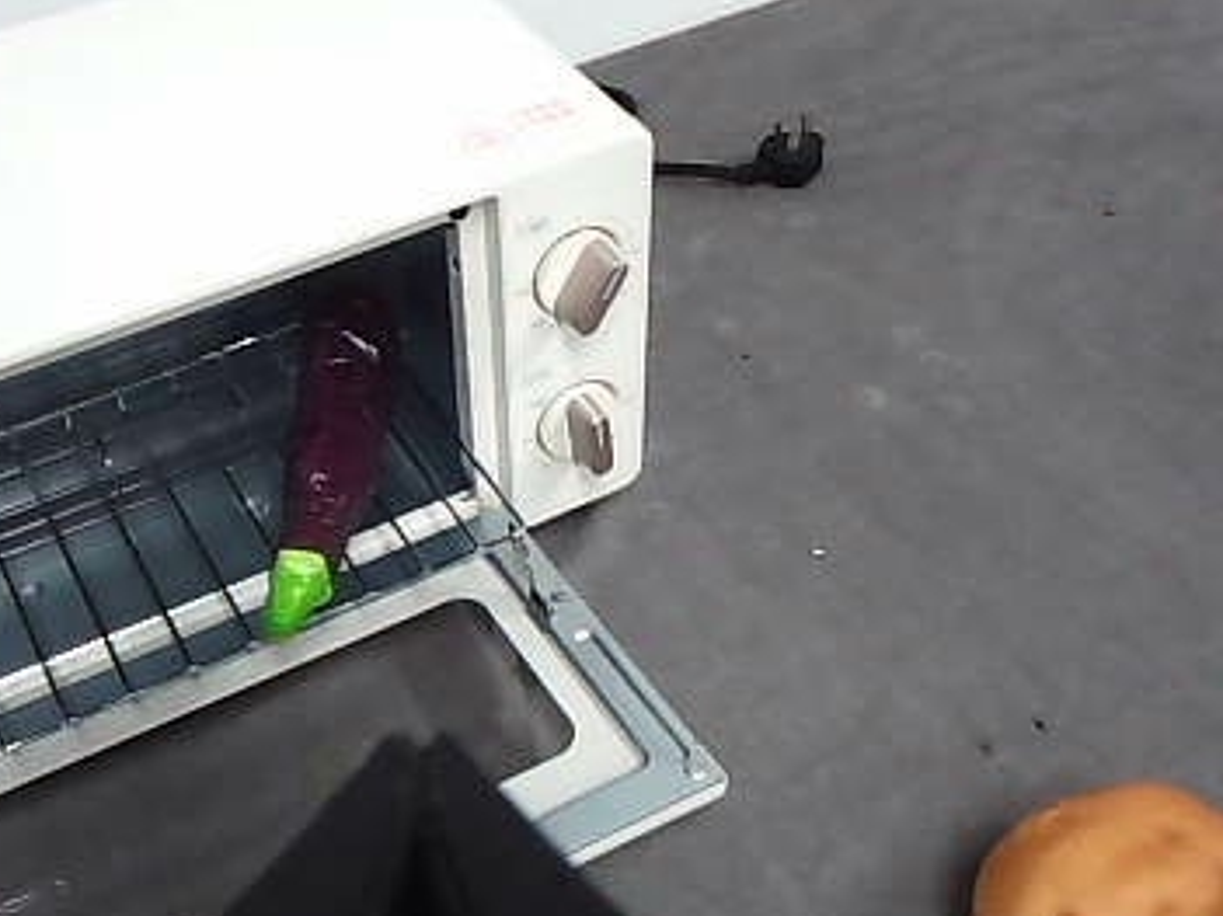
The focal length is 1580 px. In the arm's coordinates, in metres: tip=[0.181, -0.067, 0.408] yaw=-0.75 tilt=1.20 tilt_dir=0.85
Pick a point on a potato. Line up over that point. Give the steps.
Potato: pixel (1109, 896)
Where the gripper would land: below the image
Error right in the image ~ 0.189 m
Error up in the image ~ 0.208 m
Image right, in the arm's axes = (cos(yaw), sin(yaw)) = (cos(-0.75), sin(-0.75)) = (0.732, -0.682)
Image up, in the arm's axes = (-sin(yaw), cos(yaw)) = (0.682, 0.732)
Move = error right * image right + error up * image up = 0.189 * (0.732, -0.682) + 0.208 * (0.682, 0.732) = (0.280, 0.023) m
Goal = tip + move = (0.181, -0.067) + (0.280, 0.023) = (0.461, -0.044) m
Length of the move = sqrt(0.280**2 + 0.023**2) = 0.281 m
Lined up to begin with (within 0.02 m)? 0.281 >= 0.02, so no
